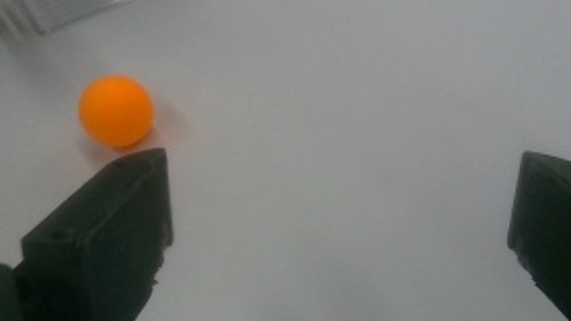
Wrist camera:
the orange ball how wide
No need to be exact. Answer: 4 cm
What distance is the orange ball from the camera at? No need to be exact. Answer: 24 cm
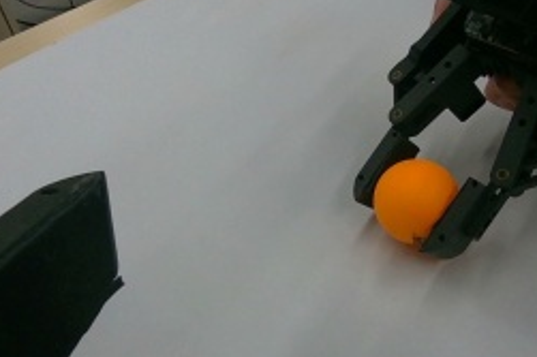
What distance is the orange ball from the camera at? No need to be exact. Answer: 21 cm
